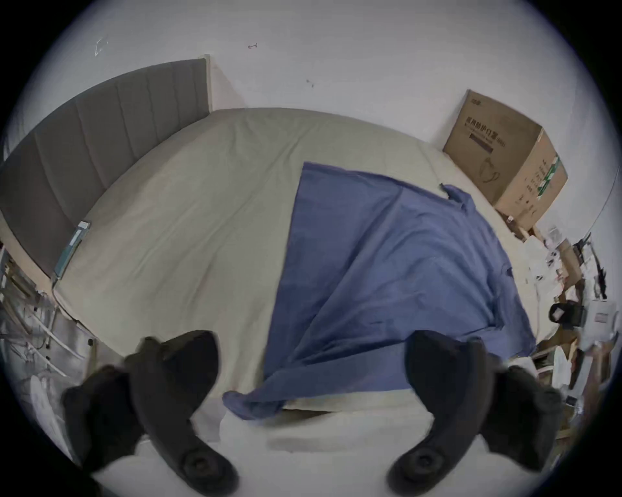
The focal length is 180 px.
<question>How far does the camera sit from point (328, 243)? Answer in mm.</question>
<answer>Close to 280 millimeters.</answer>
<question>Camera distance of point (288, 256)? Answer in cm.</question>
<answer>Depth: 25.7 centimeters.</answer>
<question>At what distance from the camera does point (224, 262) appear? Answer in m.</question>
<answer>Point (224, 262) sits about 0.238 meters away.</answer>
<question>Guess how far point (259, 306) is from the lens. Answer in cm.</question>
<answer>Its depth is about 21.1 centimeters.</answer>
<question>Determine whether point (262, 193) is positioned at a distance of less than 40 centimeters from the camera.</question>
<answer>Yes</answer>
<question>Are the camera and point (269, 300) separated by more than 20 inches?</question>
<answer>No</answer>
